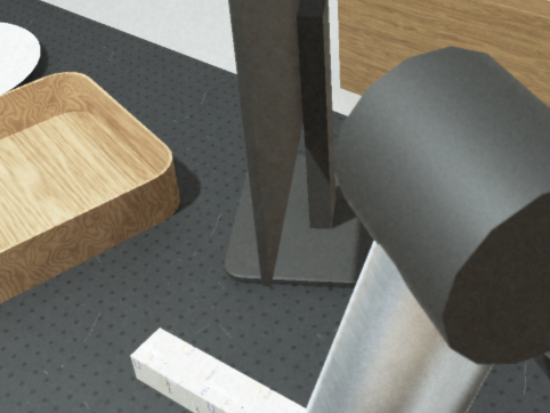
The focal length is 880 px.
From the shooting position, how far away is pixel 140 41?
4.552 feet

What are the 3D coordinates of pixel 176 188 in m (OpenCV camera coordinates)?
(-0.119, -0.021, 1.059)

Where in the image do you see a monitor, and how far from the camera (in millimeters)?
[275,116], 737 millimeters

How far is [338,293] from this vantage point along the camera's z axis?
3.087 ft

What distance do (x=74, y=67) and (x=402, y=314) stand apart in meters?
1.034

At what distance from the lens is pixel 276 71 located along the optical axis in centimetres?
73.5

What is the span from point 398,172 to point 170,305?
597 millimetres

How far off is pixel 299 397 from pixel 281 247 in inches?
7.98

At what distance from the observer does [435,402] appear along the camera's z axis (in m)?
0.429

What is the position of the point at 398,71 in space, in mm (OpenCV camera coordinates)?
(58, -63, 414)

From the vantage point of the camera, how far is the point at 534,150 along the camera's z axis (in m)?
0.355

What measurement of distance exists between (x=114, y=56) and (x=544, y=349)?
106.8cm

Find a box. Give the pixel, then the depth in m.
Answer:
(215, 390), 0.809 m

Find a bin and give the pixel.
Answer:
(32, 186)

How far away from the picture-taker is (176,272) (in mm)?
985

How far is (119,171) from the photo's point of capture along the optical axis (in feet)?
3.704

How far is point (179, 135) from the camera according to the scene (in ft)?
3.891
